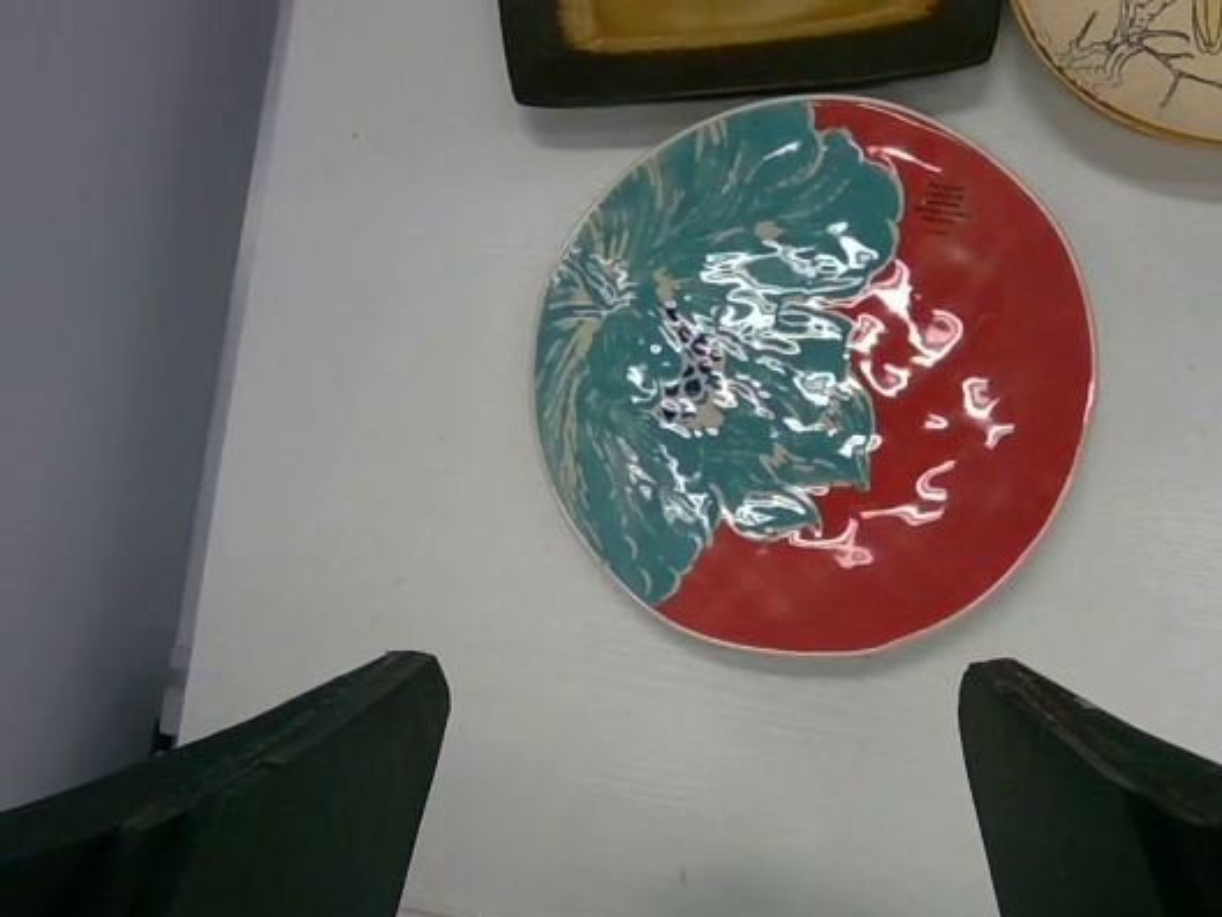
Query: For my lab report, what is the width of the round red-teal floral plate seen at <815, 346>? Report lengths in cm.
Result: 21.1 centimeters
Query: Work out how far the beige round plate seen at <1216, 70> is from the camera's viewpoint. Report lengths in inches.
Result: 13.5 inches
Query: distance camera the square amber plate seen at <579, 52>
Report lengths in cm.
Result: 35.8 centimeters
